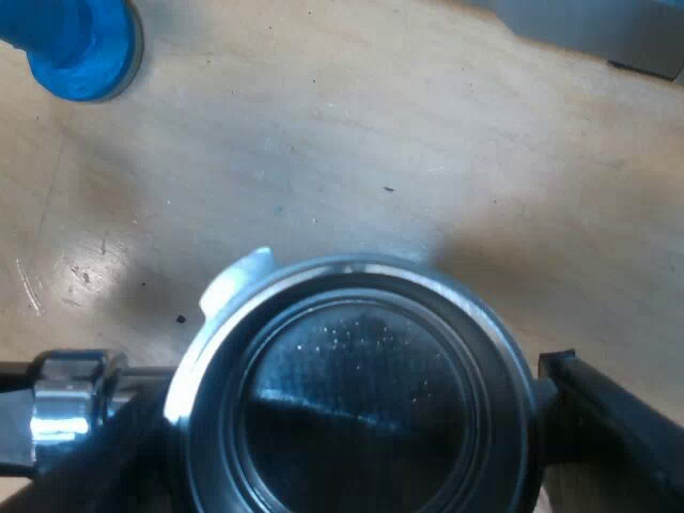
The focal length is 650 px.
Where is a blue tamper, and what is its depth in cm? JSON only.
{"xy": [81, 45], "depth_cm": 26.4}
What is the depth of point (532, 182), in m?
0.247
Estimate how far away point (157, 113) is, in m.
0.282
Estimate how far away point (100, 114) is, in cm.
28.9
